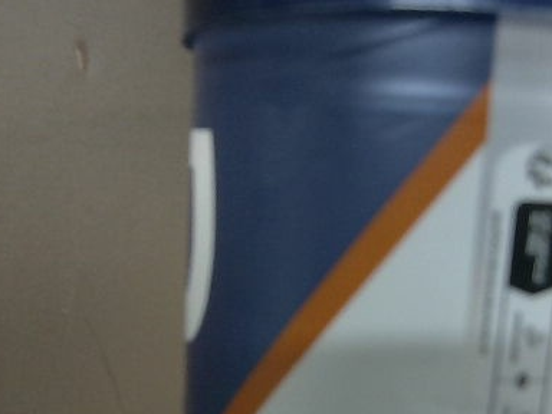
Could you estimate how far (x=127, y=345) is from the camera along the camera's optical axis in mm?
177

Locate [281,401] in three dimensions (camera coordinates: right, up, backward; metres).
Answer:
(0.001, -0.024, -0.082)

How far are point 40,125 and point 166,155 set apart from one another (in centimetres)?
3.1

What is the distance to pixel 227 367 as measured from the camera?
87 mm

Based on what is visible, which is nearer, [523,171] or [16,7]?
[523,171]

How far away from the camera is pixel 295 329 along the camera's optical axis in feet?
0.26

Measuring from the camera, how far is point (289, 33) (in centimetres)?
8.0

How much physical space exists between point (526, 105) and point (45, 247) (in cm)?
13.5

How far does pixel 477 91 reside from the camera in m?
0.07

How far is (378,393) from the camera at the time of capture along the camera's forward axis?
76 millimetres

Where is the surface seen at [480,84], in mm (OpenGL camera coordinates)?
(22, 13, -72)

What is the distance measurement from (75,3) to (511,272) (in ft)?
0.46

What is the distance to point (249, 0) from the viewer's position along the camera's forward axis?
8.3 centimetres

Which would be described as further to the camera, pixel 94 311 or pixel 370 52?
pixel 94 311

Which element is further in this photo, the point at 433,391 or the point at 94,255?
the point at 94,255

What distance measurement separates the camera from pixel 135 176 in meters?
0.18

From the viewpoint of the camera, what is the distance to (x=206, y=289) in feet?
0.30

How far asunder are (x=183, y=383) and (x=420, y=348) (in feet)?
0.38

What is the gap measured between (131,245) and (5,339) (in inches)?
1.56

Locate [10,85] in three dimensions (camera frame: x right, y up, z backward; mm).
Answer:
(-66, 30, -174)

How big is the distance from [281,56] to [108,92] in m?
0.10
